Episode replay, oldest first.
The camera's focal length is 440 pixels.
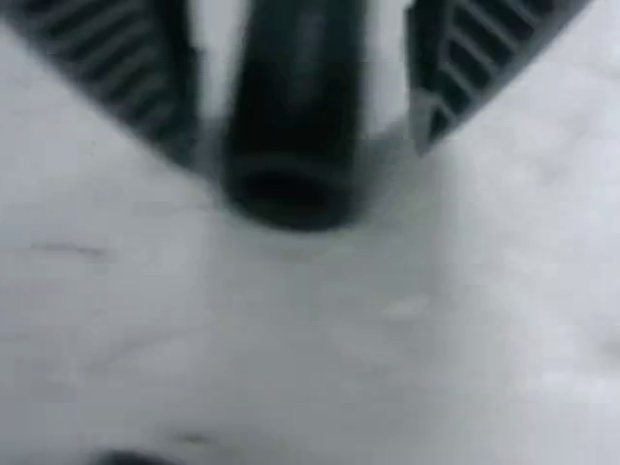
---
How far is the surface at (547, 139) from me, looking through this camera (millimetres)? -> 99 millimetres.
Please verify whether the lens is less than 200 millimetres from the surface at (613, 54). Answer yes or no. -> Yes.
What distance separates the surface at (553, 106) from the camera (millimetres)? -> 97 millimetres.
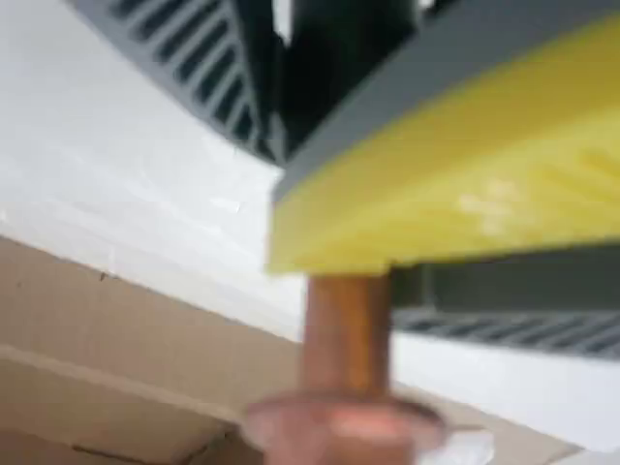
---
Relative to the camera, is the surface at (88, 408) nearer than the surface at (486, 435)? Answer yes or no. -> No.
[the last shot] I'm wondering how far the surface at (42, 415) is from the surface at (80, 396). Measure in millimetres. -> 30 millimetres.
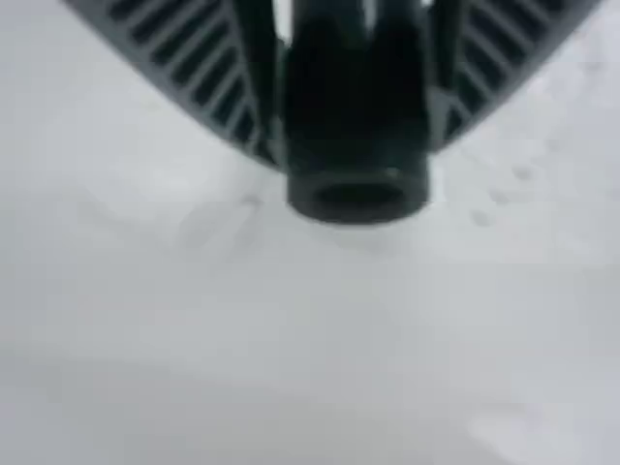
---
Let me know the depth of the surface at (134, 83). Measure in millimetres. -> 158 millimetres.
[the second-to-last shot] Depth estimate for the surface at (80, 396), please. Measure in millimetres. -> 270 millimetres.
